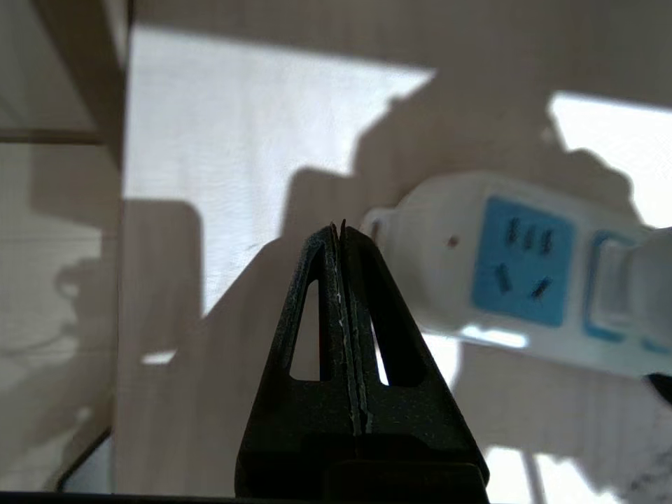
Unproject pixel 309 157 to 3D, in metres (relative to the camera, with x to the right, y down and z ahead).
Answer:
(-0.010, -0.034, 0.166)

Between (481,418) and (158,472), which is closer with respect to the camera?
(158,472)

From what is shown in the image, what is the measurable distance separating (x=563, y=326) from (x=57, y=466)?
0.934m

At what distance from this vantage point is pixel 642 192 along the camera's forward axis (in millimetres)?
207

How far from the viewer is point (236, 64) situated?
16.0 cm

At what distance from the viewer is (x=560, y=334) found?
5.62 inches

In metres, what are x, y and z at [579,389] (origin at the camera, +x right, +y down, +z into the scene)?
(0.093, 0.053, 0.183)

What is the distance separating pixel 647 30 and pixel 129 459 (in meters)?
0.276

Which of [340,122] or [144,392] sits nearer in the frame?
[144,392]

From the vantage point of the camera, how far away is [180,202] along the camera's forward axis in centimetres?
15.0

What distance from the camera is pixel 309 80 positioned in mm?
170

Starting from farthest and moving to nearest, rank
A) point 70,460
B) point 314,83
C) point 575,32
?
point 70,460
point 575,32
point 314,83

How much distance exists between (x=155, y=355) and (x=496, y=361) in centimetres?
12.1

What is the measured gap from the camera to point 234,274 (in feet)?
0.503

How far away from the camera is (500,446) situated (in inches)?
6.83

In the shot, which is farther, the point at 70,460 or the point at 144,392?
the point at 70,460

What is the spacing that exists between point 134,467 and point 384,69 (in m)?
0.164

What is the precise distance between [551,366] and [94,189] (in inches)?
30.88

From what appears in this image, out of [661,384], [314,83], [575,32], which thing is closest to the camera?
[661,384]

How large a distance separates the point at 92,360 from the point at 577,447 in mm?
815

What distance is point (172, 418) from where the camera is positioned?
14.1cm

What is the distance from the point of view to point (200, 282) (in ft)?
0.491

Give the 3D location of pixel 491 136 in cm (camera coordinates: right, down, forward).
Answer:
(6.0, -4.5, 18.6)
